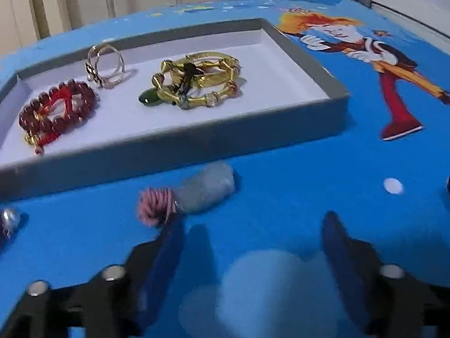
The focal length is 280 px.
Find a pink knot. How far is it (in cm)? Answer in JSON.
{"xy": [157, 205], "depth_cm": 13.0}
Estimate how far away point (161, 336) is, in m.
0.093
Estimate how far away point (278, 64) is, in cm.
25.9
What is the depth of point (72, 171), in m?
0.136
